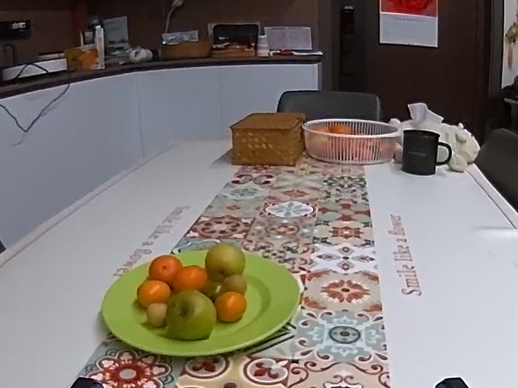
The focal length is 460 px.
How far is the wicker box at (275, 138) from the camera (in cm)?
110.8
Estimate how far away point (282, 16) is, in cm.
212.6
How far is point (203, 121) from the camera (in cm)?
215.0
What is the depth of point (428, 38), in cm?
222.1
